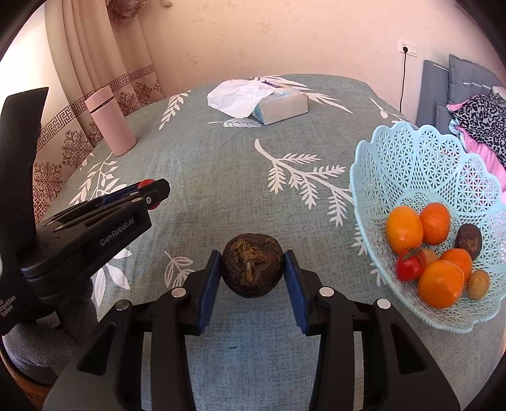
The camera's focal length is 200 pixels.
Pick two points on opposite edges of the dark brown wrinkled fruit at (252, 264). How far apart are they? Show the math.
True size ≈ 3.8 cm
Opposite edges: (252, 233), (252, 297)
Apparent size = 297 − 233 = 64 px
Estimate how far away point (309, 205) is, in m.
0.187
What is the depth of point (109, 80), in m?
0.484
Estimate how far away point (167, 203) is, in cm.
22.6
